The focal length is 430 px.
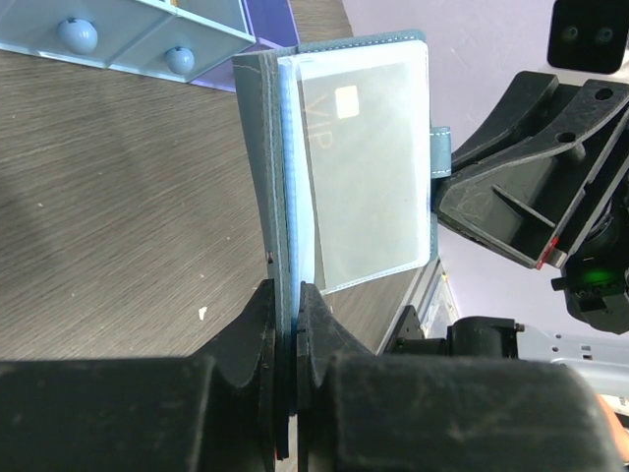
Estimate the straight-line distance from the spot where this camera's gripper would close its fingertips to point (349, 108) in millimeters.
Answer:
70

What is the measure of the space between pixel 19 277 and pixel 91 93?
0.127m

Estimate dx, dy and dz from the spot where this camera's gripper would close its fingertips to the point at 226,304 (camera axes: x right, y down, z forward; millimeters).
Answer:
(-59, 35, 184)

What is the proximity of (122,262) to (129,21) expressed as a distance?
142mm

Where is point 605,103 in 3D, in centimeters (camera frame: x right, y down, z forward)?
(14.3, -6.5, 21.5)

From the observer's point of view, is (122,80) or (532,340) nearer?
(122,80)

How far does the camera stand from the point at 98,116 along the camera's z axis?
0.878ft

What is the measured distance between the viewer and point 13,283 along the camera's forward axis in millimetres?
208

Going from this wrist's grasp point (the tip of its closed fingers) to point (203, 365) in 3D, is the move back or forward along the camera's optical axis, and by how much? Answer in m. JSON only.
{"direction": "back", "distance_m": 0.111}

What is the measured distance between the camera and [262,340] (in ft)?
0.299

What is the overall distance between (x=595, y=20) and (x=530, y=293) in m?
0.625

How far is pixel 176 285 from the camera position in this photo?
0.968 feet

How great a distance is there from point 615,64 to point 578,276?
5.91 inches

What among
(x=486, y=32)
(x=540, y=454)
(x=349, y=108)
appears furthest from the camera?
(x=486, y=32)

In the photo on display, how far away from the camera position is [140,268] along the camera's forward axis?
273 mm

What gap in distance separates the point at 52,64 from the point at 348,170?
0.206 metres

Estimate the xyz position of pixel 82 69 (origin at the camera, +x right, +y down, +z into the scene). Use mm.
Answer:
(-149, -107, 263)

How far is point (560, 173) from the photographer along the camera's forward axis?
0.221 meters

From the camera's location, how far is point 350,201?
0.560ft

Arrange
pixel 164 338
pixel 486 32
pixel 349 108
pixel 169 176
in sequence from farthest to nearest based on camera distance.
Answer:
pixel 486 32 → pixel 169 176 → pixel 164 338 → pixel 349 108

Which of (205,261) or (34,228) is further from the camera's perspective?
(205,261)

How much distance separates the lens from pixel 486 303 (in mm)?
821

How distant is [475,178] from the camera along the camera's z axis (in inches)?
7.57

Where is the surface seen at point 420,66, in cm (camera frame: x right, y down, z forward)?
(4.0, -6.5, 16.5)

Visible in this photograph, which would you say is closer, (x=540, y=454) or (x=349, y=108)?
(x=540, y=454)

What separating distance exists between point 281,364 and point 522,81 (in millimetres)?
229

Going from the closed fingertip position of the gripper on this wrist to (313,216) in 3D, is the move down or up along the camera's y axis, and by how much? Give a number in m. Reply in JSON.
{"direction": "up", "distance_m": 0.026}
